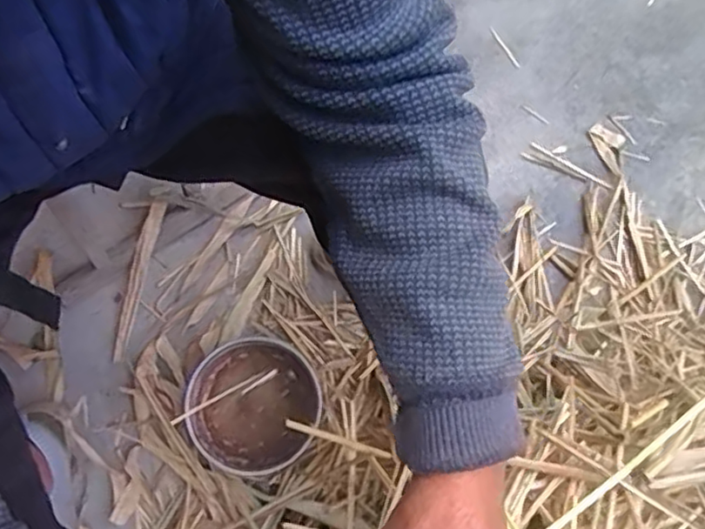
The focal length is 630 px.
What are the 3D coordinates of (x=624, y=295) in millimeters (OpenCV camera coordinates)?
(387, 44, 897)

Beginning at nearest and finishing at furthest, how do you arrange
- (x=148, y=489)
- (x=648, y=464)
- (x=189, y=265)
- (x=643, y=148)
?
(x=648, y=464) → (x=148, y=489) → (x=189, y=265) → (x=643, y=148)

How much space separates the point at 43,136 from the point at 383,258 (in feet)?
0.599

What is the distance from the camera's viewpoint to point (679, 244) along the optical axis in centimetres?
93.0

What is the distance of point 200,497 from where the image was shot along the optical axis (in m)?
0.785

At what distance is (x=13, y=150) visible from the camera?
303 millimetres

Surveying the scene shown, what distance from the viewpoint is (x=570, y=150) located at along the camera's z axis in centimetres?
98.4

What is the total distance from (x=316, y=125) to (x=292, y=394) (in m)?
0.529

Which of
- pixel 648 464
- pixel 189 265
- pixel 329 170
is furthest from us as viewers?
pixel 189 265

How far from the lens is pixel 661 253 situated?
925 mm

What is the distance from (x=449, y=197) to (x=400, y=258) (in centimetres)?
4.2

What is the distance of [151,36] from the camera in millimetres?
292

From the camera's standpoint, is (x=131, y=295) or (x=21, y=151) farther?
(x=131, y=295)

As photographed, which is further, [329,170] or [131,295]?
[131,295]

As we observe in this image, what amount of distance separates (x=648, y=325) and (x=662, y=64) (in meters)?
0.448

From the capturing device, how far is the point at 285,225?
91.2cm

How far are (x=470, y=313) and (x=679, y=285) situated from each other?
0.703 m

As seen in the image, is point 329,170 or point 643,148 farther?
point 643,148

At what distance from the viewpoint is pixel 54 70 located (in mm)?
278

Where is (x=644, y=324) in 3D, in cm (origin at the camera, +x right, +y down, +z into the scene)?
(40.4, 8.4, 87.1)

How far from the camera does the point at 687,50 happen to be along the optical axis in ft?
3.395

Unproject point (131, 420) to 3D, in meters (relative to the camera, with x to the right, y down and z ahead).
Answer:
(-0.285, 0.202, 0.813)

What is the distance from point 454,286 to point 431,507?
11.1 cm
